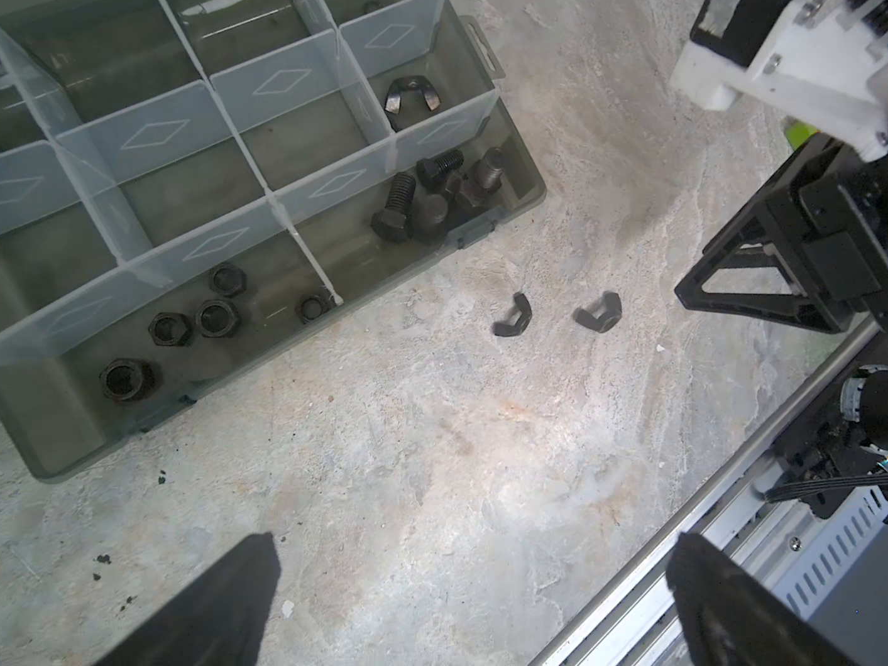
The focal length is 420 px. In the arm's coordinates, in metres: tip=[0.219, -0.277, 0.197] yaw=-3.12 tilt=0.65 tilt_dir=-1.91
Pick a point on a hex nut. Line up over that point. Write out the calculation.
Hex nut: at (215, 318)
Where the gripper would land: (403, 430)
Gap right in the image ≈ -0.113 m
Gap up in the image ≈ 0.064 m
Image right, in the arm's axes = (cos(yaw), sin(yaw)) = (cos(-3.12), sin(-3.12)) = (-1.000, -0.022)
Image up, in the arm's axes = (-sin(yaw), cos(yaw)) = (0.022, -1.000)
Move = gap right * image right + gap up * image up = -0.113 * (-1.000, -0.022) + 0.064 * (0.022, -1.000) = (0.114, -0.062) m
Goal = tip + move = (0.219, -0.277) + (0.114, -0.062) = (0.333, -0.339) m
Length of the move = sqrt(0.114^2 + (-0.062)^2) = 0.130 m
Lined up to begin with (within 0.02 m)? 0.130 >= 0.02, so no
